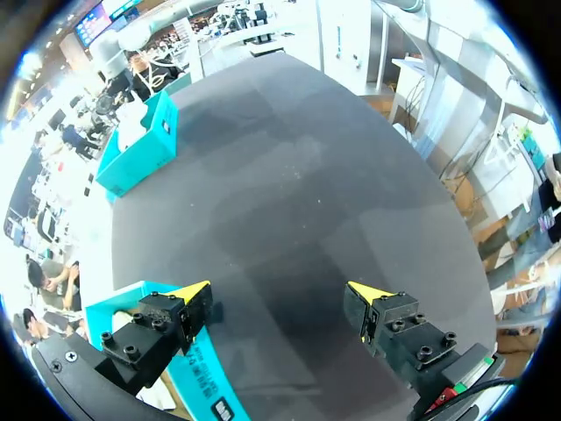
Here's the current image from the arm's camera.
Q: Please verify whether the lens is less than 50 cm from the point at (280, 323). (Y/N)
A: Y
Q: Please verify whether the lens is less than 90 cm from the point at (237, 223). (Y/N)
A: Y
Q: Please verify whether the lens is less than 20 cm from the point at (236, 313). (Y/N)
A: N
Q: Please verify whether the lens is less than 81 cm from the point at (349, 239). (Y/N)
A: Y
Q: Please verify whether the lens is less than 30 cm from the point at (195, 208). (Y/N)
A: N
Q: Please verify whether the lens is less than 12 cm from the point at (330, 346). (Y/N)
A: N
